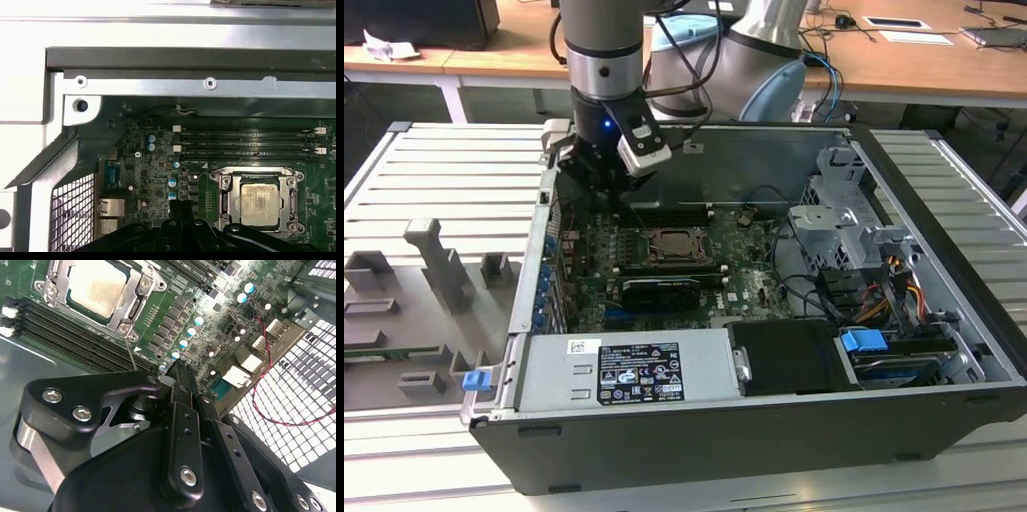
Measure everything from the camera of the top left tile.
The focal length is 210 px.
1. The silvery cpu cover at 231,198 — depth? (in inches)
8.6
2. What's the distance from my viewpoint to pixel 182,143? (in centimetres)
22.2
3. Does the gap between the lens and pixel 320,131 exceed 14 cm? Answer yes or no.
yes
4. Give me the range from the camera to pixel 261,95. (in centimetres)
8.0
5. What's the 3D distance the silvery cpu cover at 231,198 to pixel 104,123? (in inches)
6.2
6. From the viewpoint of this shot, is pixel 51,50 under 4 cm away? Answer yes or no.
no
